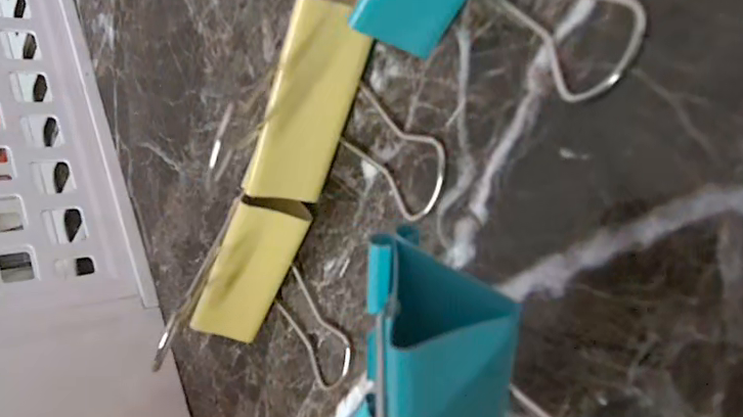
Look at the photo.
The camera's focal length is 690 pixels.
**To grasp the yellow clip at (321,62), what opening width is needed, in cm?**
2.0 cm.

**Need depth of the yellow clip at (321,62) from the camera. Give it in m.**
0.161 m.

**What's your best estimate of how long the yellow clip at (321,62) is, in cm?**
4.9 cm.

